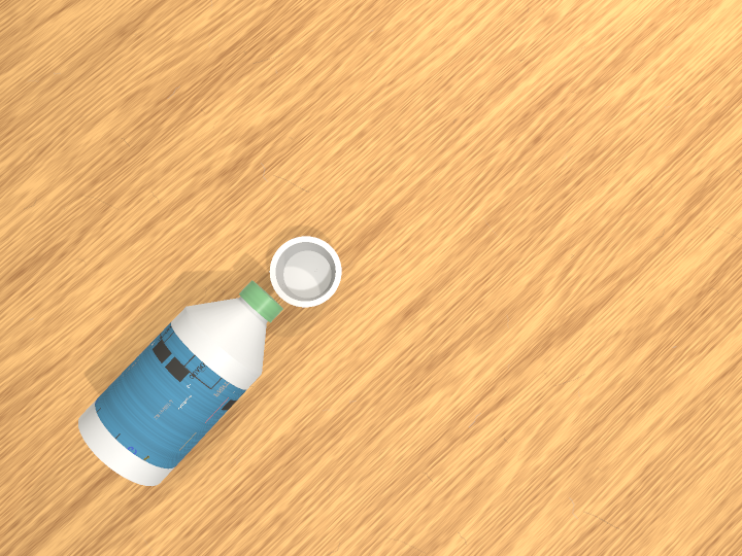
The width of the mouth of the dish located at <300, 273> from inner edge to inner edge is 4 centimeters.
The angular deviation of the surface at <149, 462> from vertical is 47°.
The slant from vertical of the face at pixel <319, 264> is 89°.
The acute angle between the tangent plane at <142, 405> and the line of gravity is 84°.
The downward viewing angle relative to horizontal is 83°.
